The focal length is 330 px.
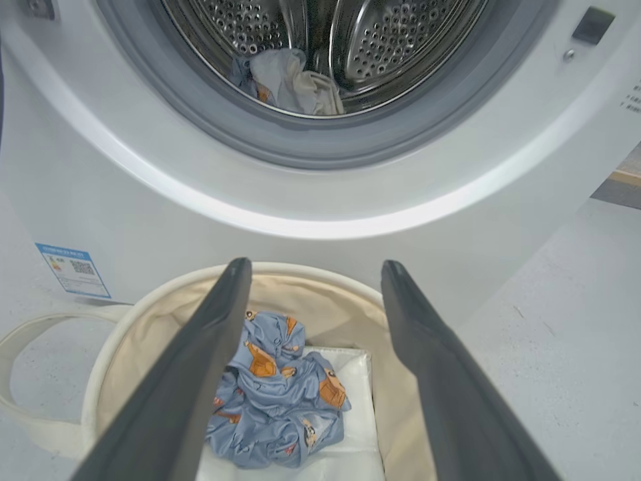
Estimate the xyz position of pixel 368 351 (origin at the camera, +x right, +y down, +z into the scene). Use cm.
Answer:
(6.1, 14.3, 42.4)

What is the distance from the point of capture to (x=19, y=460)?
37.9 cm

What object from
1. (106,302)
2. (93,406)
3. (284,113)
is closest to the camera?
(93,406)

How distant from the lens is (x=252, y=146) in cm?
31.7

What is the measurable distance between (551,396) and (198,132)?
0.672m

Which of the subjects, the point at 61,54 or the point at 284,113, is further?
the point at 284,113

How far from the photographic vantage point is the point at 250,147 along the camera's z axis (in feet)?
1.040

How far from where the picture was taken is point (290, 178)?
0.340 m

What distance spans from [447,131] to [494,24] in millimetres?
86

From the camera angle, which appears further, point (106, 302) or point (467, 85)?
point (106, 302)

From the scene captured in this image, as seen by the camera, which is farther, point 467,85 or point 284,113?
point 284,113

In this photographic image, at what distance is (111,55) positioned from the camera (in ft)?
0.832

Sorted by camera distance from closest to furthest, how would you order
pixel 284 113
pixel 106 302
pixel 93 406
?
pixel 93 406 < pixel 284 113 < pixel 106 302

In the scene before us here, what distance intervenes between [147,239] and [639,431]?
836mm

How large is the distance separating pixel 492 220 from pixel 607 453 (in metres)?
0.485

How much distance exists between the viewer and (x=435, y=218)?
33.9 cm

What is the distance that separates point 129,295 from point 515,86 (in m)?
0.549

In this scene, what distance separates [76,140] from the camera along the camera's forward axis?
0.964 ft

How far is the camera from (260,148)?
31.9 centimetres

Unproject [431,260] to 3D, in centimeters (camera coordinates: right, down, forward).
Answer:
(13.0, 2.4, 38.9)

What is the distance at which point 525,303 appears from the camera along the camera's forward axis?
26.58 inches

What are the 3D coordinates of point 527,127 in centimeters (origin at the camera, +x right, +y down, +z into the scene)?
(17.9, -9.8, 27.6)

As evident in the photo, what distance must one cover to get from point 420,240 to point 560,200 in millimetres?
139
